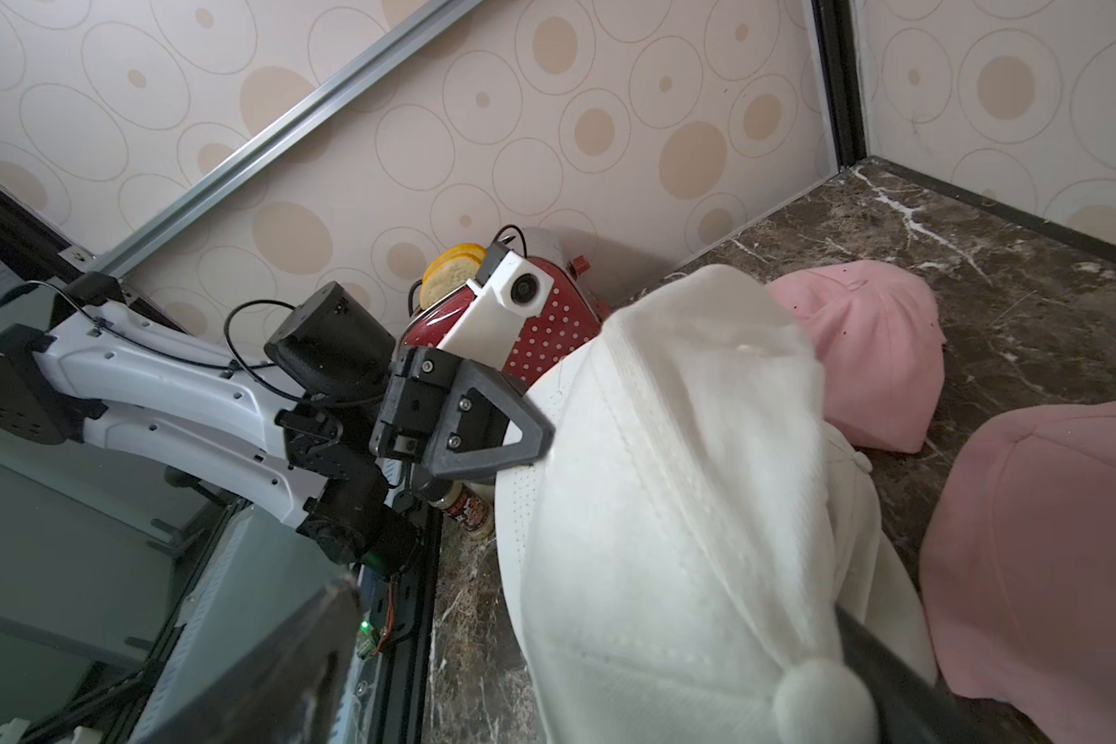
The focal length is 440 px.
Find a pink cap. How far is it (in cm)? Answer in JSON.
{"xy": [865, 307], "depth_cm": 36.5}
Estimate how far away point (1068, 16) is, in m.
0.36
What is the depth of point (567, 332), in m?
0.54
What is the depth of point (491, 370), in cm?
27.5
